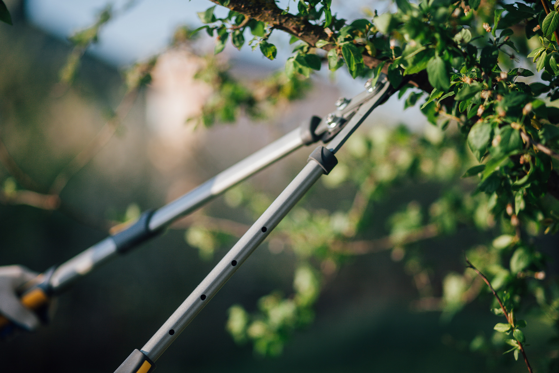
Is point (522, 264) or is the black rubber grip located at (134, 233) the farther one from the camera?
It's the black rubber grip located at (134, 233).
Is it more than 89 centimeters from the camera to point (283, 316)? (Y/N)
N
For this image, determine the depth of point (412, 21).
21.7 centimeters.
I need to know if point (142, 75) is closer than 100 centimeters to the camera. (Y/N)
Y
